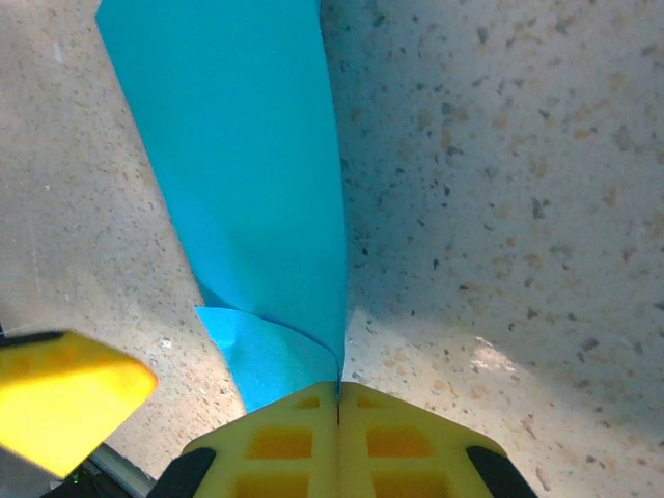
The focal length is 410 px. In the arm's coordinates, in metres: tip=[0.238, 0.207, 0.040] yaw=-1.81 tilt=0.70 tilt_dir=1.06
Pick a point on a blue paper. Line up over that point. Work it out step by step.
Blue paper: at (224, 82)
Going straight down, the gripper lands at: (410, 347)
Gap right in the image ≈ -0.062 m
Gap up in the image ≈ 0.076 m
Image right, in the arm's axes = (cos(yaw), sin(yaw)) = (cos(-1.81), sin(-1.81)) = (-0.237, -0.972)
Image up, in the arm's axes = (-sin(yaw), cos(yaw)) = (0.972, -0.237)
Move = gap right * image right + gap up * image up = -0.062 * (-0.237, -0.972) + 0.076 * (0.972, -0.237) = (0.089, 0.042) m
Target = tip + move = (0.238, 0.207) + (0.089, 0.042) = (0.327, 0.249) m
Length of the move = sqrt(0.089^2 + 0.042^2) = 0.098 m
Lined up already (within 0.02 m)? 0.098 >= 0.02, so no
